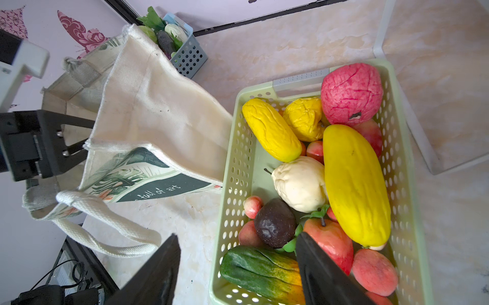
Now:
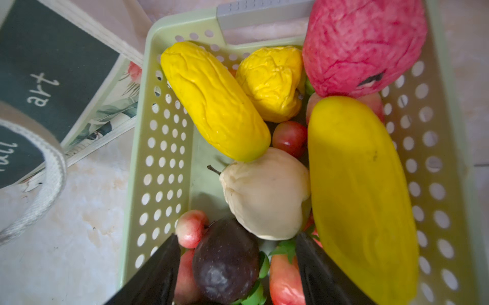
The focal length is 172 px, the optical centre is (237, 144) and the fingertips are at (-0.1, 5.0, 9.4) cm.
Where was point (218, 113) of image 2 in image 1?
[272, 134]
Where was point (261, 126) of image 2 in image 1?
[296, 141]
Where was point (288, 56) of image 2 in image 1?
[313, 103]
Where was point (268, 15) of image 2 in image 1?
[301, 83]
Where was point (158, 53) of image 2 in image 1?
[240, 105]
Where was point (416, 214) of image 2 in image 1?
[392, 196]
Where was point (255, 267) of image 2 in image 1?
[292, 224]
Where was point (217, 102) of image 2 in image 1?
[272, 128]
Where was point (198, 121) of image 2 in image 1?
[261, 138]
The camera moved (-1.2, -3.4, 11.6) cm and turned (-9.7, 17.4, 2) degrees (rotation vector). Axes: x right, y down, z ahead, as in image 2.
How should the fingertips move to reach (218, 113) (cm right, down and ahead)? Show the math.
Same point in image 1: (272, 134)
Lens distortion: small
Without the rotation = (272, 134) rotated by (9.7, -17.4, -2) degrees = (218, 104)
Parallax in y = 104 − 113 = -9 px, too small to triangulate
Depth ≈ 12.3 cm
Right of the camera = (x − centre x) × depth ÷ focal length = (218 − 237) × 12.3 ÷ 172 = -1.4 cm
Down from the camera = (y − centre y) × depth ÷ focal length = (113 − 144) × 12.3 ÷ 172 = -2.2 cm
Offset = (right, down, depth) − fingertips = (-1.4, -2.2, 12.3) − (-0.1, 5.0, 9.4) = (-1.3, -7.2, 2.9) cm
If I closed now, would that point be between the fingertips? no
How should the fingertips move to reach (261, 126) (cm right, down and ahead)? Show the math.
Same point in image 1: (296, 141)
Lens distortion: small
Without the rotation = (296, 141) rotated by (9.7, -17.4, -2) degrees = (241, 111)
Parallax in x = 241 − 261 = -20 px
Pixels from centre = 241 − 237 = 4 px
Depth = (focal length × move right − pixels from centre × move ahead) ÷ parallax = (172 × (-1.2) − 4 × 11.6) ÷ (-20) = (-206.4 − 46.4) ÷ (-20) = -252.8 ÷ (-20) = 12.6 cm
Right of the camera = (x − centre x) × depth ÷ focal length = (261 − 237) × 12.6 ÷ 172 = 1.8 cm
Down from the camera = (y − centre y) × depth ÷ focal length = (126 − 144) × 12.6 ÷ 172 = -1.3 cm
Offset = (right, down, depth) − fingertips = (1.8, -1.3, 12.6) − (-0.1, 5.0, 9.4) = (1.9, -6.3, 3.2) cm
If I closed now, would that point be between the fingertips? no
